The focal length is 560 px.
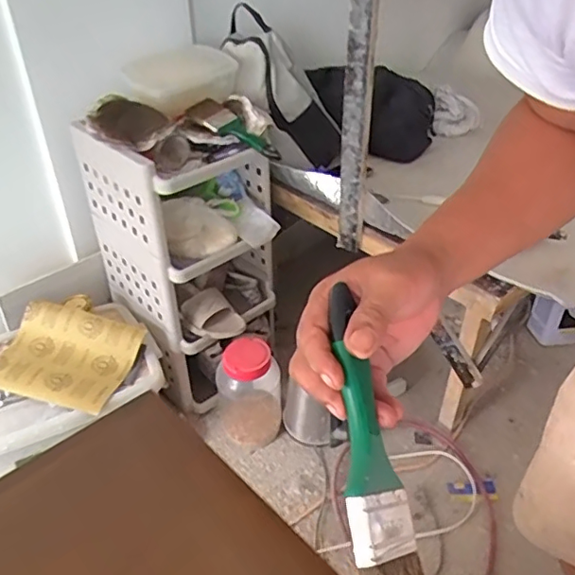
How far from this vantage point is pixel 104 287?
1441 millimetres

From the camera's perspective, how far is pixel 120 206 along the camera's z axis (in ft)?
3.824

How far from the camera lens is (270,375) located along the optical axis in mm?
1266

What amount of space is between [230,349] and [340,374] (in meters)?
0.946

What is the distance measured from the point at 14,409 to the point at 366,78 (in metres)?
0.949

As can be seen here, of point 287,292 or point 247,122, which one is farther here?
point 287,292

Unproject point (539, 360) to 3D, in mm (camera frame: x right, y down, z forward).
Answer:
(709, 206, 1572)

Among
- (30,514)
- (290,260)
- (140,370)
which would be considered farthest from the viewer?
(290,260)

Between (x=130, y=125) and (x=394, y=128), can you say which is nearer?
(x=130, y=125)

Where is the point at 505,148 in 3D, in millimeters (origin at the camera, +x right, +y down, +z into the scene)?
(183, -116, 468)

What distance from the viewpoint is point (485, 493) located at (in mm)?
1274

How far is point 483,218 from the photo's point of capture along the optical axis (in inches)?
16.76

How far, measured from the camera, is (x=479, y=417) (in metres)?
1.446

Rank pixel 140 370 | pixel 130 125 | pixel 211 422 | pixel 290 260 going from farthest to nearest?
pixel 290 260 > pixel 211 422 > pixel 140 370 > pixel 130 125

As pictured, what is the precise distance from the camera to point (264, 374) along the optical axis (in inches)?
49.35

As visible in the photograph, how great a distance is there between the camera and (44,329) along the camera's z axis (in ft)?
4.082

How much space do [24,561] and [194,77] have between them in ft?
3.339

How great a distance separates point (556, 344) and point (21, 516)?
152.4cm

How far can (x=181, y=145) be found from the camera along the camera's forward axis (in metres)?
1.141

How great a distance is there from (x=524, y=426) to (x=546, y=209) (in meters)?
1.118

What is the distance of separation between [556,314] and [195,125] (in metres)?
1.176

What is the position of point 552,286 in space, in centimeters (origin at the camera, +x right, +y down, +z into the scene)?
(51.6, -0.3, 108.8)

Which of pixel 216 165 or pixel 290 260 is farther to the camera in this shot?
pixel 290 260
